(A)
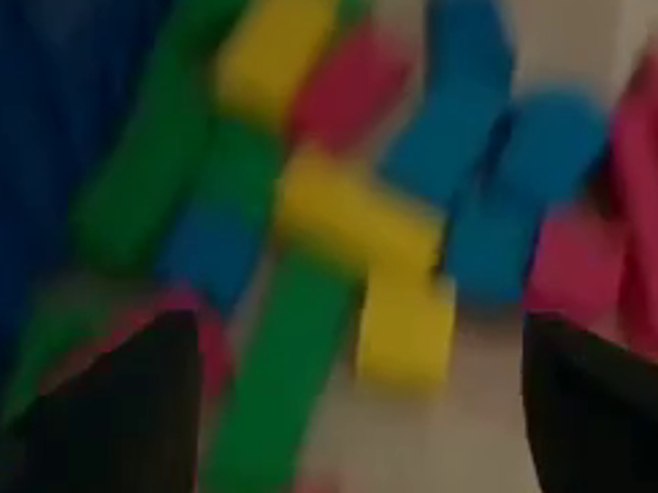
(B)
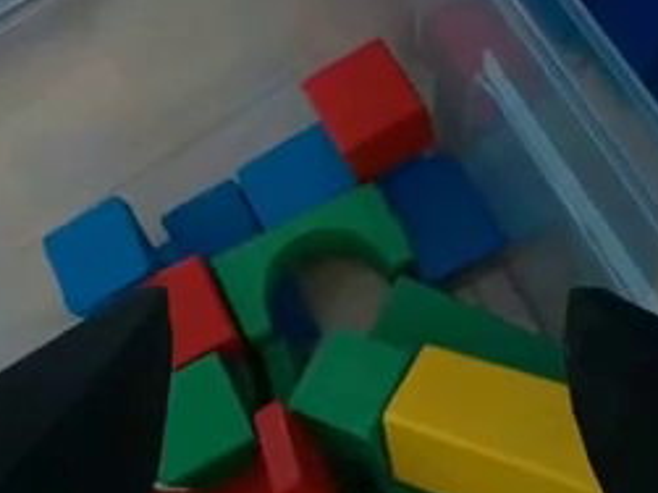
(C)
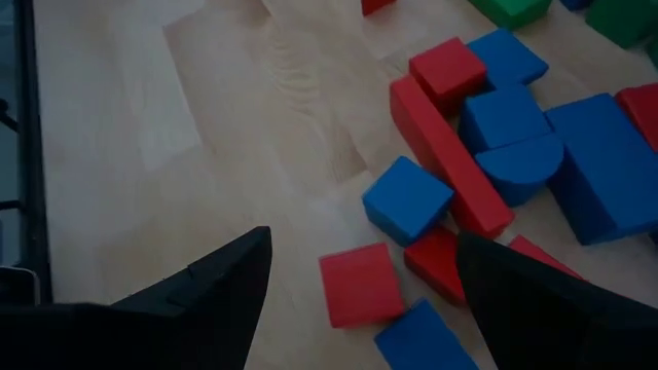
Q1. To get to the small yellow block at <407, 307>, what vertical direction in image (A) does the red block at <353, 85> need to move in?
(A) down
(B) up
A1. (A) down

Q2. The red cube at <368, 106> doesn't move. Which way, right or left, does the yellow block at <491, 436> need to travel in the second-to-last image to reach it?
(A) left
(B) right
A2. (A) left

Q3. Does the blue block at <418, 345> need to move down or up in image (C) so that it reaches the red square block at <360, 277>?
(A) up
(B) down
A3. (A) up

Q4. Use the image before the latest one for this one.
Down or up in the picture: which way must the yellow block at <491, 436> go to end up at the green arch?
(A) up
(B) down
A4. (A) up

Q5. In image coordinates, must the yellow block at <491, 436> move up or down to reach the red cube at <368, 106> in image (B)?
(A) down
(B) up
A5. (B) up

